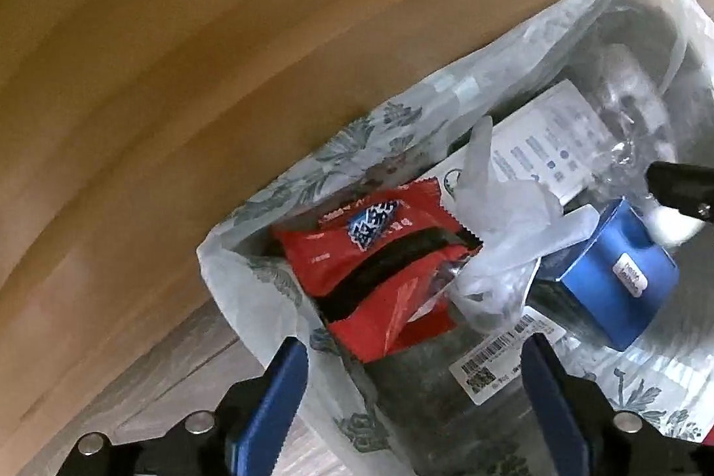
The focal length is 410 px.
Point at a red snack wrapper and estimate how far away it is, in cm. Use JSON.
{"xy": [372, 260], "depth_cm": 16.6}
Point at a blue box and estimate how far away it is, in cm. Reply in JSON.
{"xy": [615, 278], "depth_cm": 18.5}
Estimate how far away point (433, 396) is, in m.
0.224
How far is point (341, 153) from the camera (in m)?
0.127
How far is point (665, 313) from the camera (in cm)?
21.2
